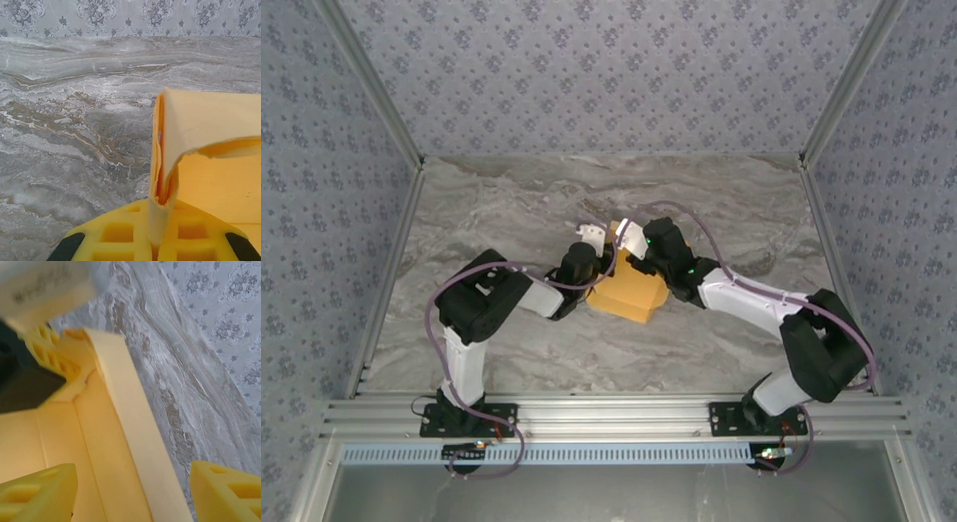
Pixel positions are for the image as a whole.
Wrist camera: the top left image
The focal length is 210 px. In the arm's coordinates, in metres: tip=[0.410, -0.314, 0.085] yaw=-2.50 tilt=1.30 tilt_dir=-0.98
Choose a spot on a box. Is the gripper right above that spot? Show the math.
Box: at (235, 125)
Where the gripper would land: (154, 211)
Offset right in the picture ≈ 0.014 m
Offset up in the picture ≈ -0.002 m
Picture right, in the arm's axes = (cos(yaw), sin(yaw)) = (cos(-2.50), sin(-2.50)) = (-0.801, -0.598)
Picture up, in the arm's axes = (-sin(yaw), cos(yaw)) = (0.598, -0.801)
Move = offset right × picture right + offset up × picture up = 0.014 × (-0.801, -0.598) + (-0.002) × (0.598, -0.801) = (-0.012, -0.007) m
Target = tip + move = (0.410, -0.314) + (-0.012, -0.007) = (0.398, -0.321) m
Length of the move = √((-0.012)² + (-0.007)²) = 0.014 m
Lined up (within 0.02 m)? 0.014 < 0.02, so yes
